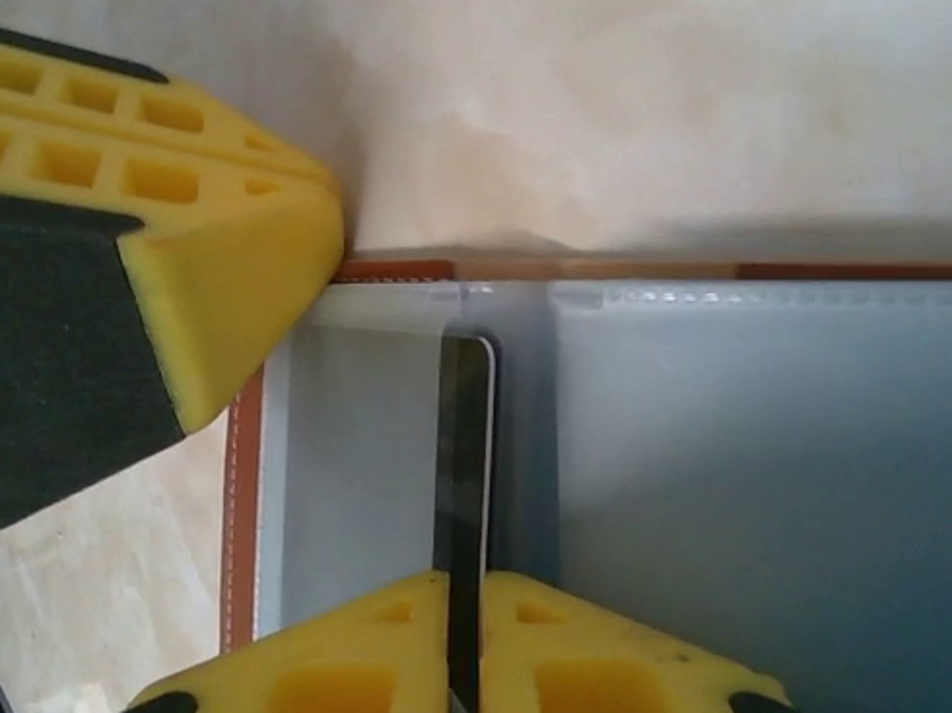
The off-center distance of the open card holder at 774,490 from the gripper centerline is 32 mm right.
